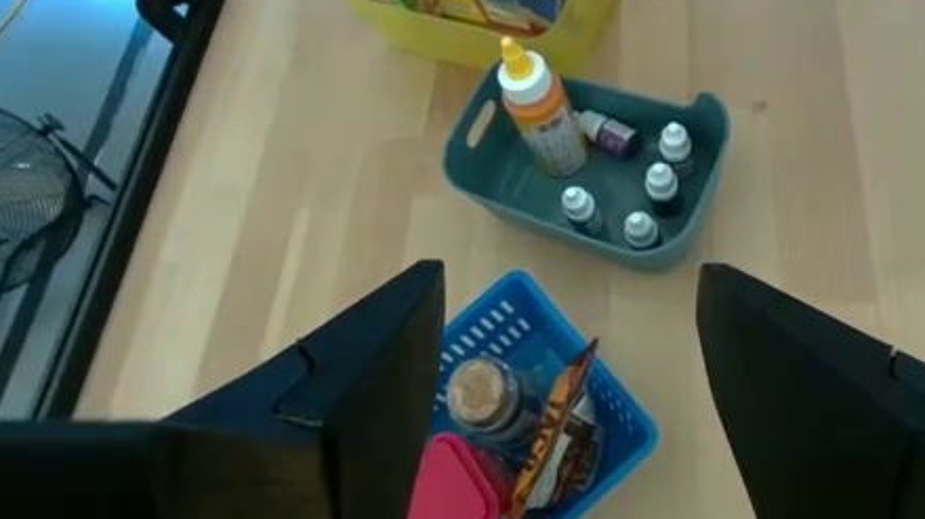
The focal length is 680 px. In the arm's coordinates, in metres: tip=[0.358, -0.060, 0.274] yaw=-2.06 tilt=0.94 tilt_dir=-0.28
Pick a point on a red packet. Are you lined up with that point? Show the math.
Red packet: at (457, 492)
Where the gripper would land if it went straight down: (687, 496)
Gap right in the picture ≈ -0.092 m
Gap up in the picture ≈ -0.004 m
Picture right, in the arm's axes = (cos(yaw), sin(yaw)) = (cos(-2.06), sin(-2.06)) = (-0.470, -0.883)
Picture up, in the arm's axes = (-sin(yaw), cos(yaw)) = (0.883, -0.470)
Move = gap right × picture right + gap up × picture up = -0.092 × (-0.470, -0.883) + (-0.004) × (0.883, -0.470) = (0.040, 0.083) m
Goal = tip + move = (0.358, -0.060) + (0.040, 0.083) = (0.398, 0.023) m
Distance to move = √(0.040² + 0.083²) = 0.092 m
Lined up (within 0.02 m)? 0.092 ≥ 0.02, so no
